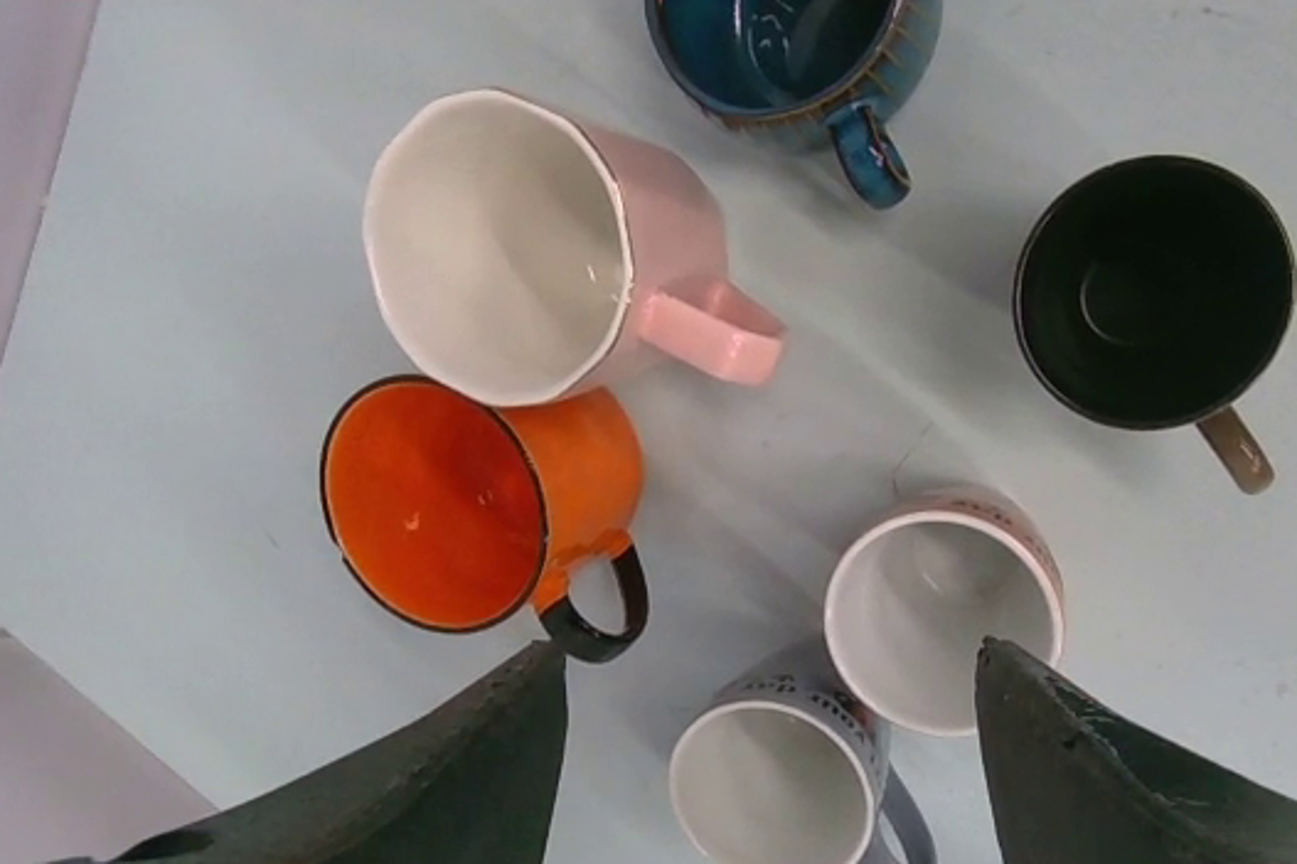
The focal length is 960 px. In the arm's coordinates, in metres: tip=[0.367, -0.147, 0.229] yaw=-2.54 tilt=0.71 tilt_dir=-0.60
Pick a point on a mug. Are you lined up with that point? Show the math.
Mug: at (542, 249)
Spot straight below the gripper: (919, 507)
Gap right in the image ≈ -0.150 m
Gap up in the image ≈ 0.079 m
Image right, in the arm's axes = (cos(yaw), sin(yaw)) = (cos(-2.54), sin(-2.54)) = (-0.824, -0.566)
Image up, in the arm's axes = (-sin(yaw), cos(yaw)) = (0.566, -0.824)
Move = gap right * image right + gap up * image up = -0.150 * (-0.824, -0.566) + 0.079 * (0.566, -0.824) = (0.168, 0.020) m
Goal = tip + move = (0.367, -0.147) + (0.168, 0.020) = (0.535, -0.127) m
Length of the move = sqrt(0.168^2 + 0.020^2) = 0.169 m
Lined up (within 0.02 m)? 0.169 >= 0.02, so no
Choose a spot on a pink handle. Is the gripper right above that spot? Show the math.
Pink handle: at (712, 328)
Spot straight below the gripper: (919, 507)
Gap right in the image ≈ -0.054 m
Gap up in the image ≈ 0.050 m
Image right, in the arm's axes = (cos(yaw), sin(yaw)) = (cos(-2.54), sin(-2.54)) = (-0.824, -0.566)
Image up, in the arm's axes = (-sin(yaw), cos(yaw)) = (0.566, -0.824)
Move = gap right * image right + gap up * image up = -0.054 * (-0.824, -0.566) + 0.050 * (0.566, -0.824) = (0.073, -0.011) m
Goal = tip + move = (0.367, -0.147) + (0.073, -0.011) = (0.440, -0.158) m
Length of the move = sqrt(0.073^2 + (-0.011)^2) = 0.074 m
Lined up (within 0.02 m)? 0.074 >= 0.02, so no
